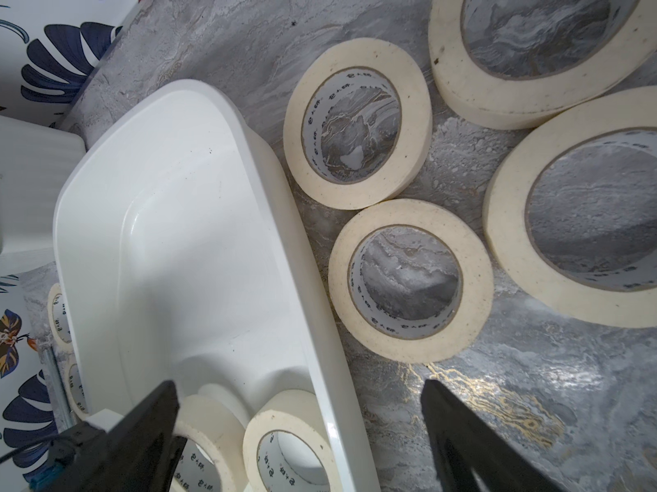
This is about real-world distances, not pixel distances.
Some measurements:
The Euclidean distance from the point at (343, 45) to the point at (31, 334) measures 93.8 cm.
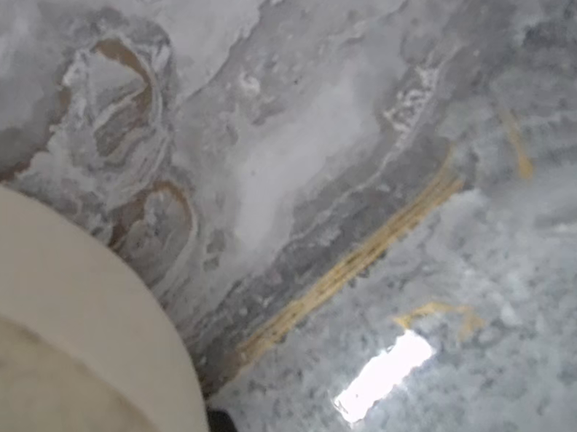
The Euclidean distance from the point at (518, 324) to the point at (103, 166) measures 8.8 cm.
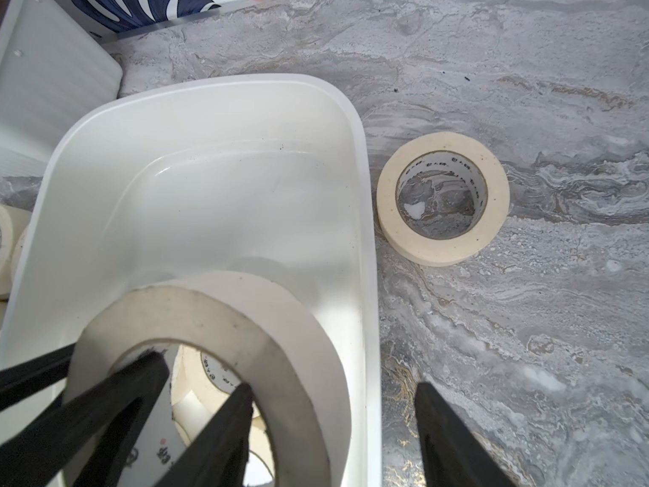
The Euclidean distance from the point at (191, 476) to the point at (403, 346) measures 24.1 cm.
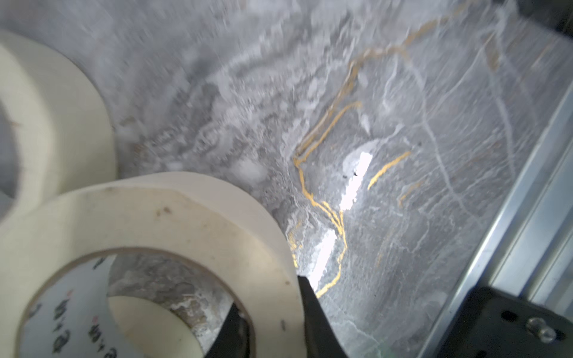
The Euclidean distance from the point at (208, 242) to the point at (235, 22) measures 11.4 cm.
